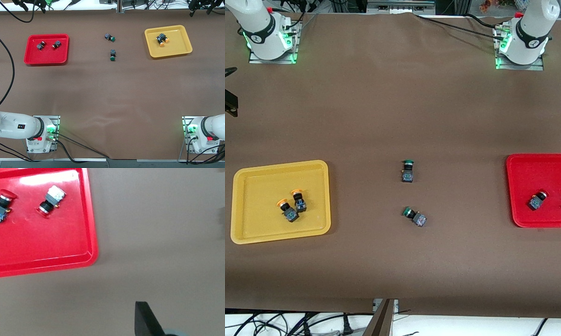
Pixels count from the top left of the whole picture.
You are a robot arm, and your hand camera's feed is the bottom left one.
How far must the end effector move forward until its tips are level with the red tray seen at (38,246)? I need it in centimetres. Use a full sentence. In the pointing direction, the distance still to close between the jaws and the red tray seen at (38,246) is 41.8 cm.
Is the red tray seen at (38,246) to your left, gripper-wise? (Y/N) Y
